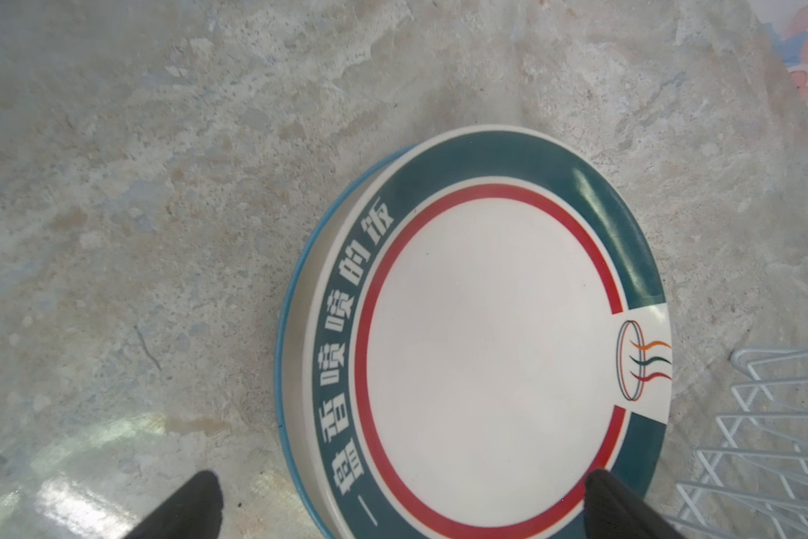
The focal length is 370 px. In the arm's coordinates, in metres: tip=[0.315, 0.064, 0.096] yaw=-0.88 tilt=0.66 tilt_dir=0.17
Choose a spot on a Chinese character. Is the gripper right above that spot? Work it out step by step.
Chinese character: at (332, 413)
Going straight down, the gripper lands at: (350, 433)
Error right in the image ≈ -0.008 m
Error up in the image ≈ 0.008 m
Image right, in the arm's axes = (cos(yaw), sin(yaw)) = (cos(-0.88), sin(-0.88)) = (0.637, -0.771)
Image up, in the arm's axes = (-sin(yaw), cos(yaw)) = (0.771, 0.637)
Move = error right × image right + error up × image up = -0.008 × (0.637, -0.771) + 0.008 × (0.771, 0.637) = (0.001, 0.011) m
Goal = tip + move = (0.315, 0.064) + (0.001, 0.011) = (0.316, 0.075) m
Length of the move = √(0.001² + 0.011²) = 0.011 m
Lined up (within 0.02 m)? 0.011 < 0.02, so yes
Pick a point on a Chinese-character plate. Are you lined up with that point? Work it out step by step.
Chinese-character plate: at (473, 355)
Going straight down, the gripper lands at: (350, 433)
Error right in the image ≈ 0.073 m
Error up in the image ≈ 0.022 m
Image right, in the arm's axes = (cos(yaw), sin(yaw)) = (cos(-0.88), sin(-0.88)) = (0.637, -0.771)
Image up, in the arm's axes = (-sin(yaw), cos(yaw)) = (0.771, 0.637)
Move = error right × image right + error up × image up = 0.073 × (0.637, -0.771) + 0.022 × (0.771, 0.637) = (0.063, -0.042) m
Goal = tip + move = (0.315, 0.064) + (0.063, -0.042) = (0.378, 0.022) m
Length of the move = √(0.063² + (-0.042)²) = 0.076 m
Lined up (within 0.02 m)? 0.076 ≥ 0.02, so no
